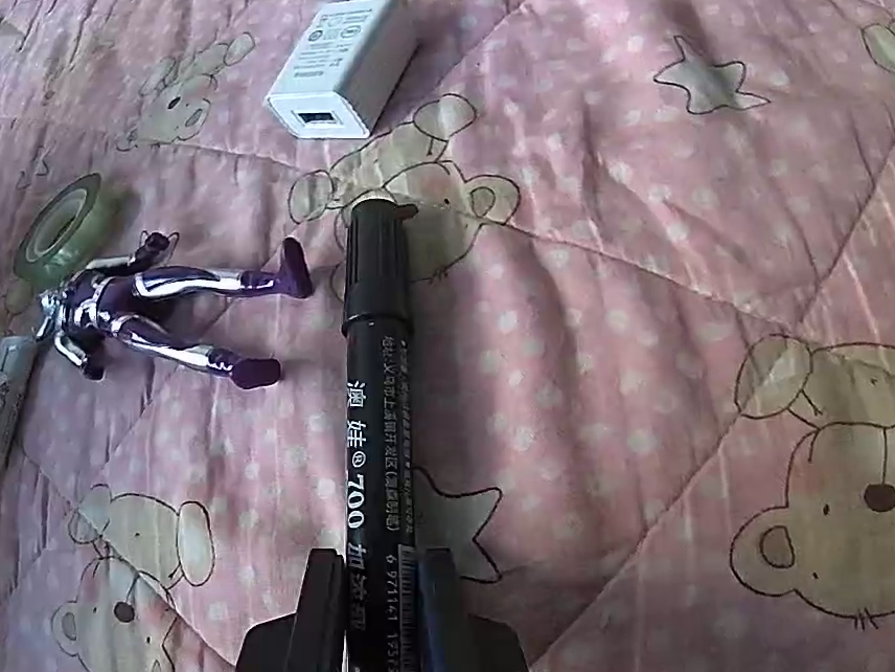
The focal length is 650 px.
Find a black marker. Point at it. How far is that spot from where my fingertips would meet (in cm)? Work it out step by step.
Where the fingertips would meet: at (382, 579), depth ~ 12.9 cm
Black marker: at (374, 447), depth ~ 12.6 cm
Forward = object depth - fingertip depth = 12.6 - 12.9 = -0.3 cm
Right of the fingertips ~ -0.1 cm
Down from the fingertips ~ -2.8 cm
Straight-line distance = sqrt(forward**2 + right**2 + down**2) = sqrt((-0.3)**2 + (-0.1)**2 + (-2.8)**2) = 2.8 cm
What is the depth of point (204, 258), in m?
0.18
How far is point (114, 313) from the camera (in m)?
0.17
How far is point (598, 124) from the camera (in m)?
0.14
